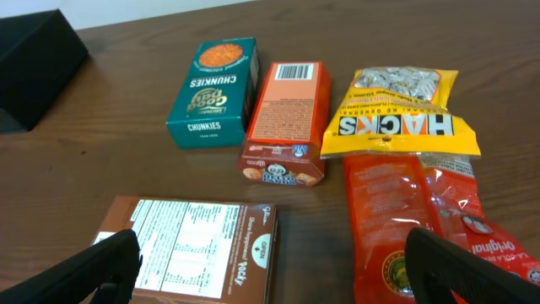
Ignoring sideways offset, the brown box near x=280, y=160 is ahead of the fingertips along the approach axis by 136 mm.
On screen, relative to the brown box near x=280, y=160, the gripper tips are lower.
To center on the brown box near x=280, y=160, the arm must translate right.
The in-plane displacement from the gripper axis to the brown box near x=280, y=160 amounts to 10 mm right and 32 mm down.
